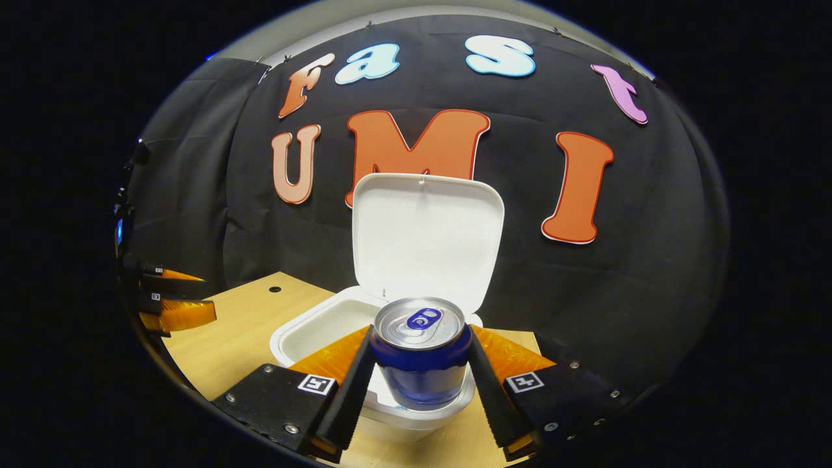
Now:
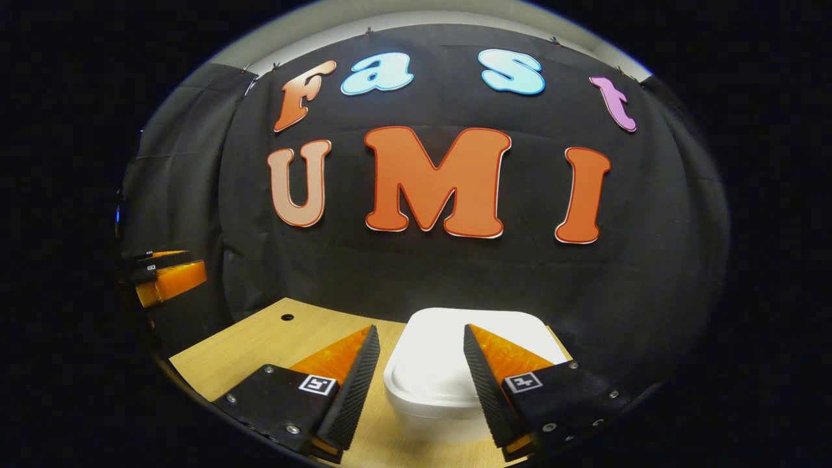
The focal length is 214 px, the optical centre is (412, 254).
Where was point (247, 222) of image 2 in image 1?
[253, 193]
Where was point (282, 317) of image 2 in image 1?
[270, 289]
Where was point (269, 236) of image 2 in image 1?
[269, 212]
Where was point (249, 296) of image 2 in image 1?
[247, 266]
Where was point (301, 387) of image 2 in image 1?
on the gripper
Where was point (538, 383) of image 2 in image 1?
on the gripper
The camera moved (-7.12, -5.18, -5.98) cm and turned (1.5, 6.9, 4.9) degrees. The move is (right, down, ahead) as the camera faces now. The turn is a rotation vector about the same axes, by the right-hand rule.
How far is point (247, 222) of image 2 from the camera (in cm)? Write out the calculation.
In image 1: (253, 193)
Lens distortion: too large to triangulate
Depth by eye ≈ 54.6 cm
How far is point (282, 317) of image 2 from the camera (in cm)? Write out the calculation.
In image 1: (270, 289)
Lens distortion: too large to triangulate
Depth by eye ≈ 58.9 cm
